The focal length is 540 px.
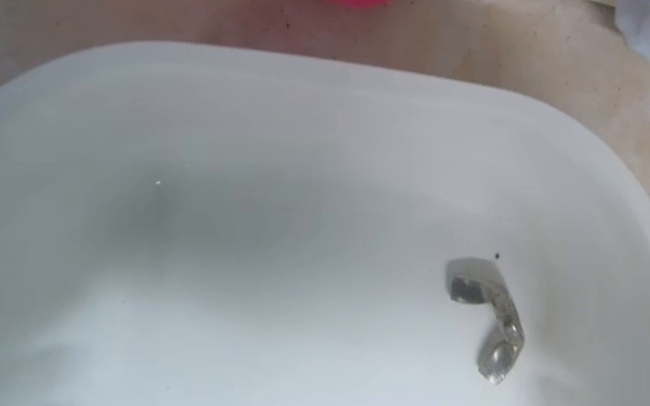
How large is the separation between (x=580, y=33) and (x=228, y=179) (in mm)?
132

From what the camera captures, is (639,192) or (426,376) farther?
(426,376)

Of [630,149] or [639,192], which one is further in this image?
[630,149]

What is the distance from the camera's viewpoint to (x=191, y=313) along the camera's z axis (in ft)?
0.58

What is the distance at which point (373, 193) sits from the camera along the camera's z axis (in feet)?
0.58

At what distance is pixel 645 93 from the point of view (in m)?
0.18

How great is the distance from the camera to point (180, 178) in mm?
181

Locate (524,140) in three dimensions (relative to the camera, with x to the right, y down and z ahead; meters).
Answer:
(0.047, -0.014, 0.120)

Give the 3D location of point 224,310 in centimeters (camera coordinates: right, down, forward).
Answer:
(-2.8, 3.0, 17.7)

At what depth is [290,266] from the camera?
17.7 cm

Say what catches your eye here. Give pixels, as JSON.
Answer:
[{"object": "box", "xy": [211, 72]}]

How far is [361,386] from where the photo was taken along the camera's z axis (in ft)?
0.57

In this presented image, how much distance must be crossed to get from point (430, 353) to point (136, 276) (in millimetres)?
92

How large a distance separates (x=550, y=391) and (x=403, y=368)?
0.05m

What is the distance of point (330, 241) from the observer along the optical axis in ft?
0.58

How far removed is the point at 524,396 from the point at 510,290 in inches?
1.26

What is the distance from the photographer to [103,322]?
0.587 feet
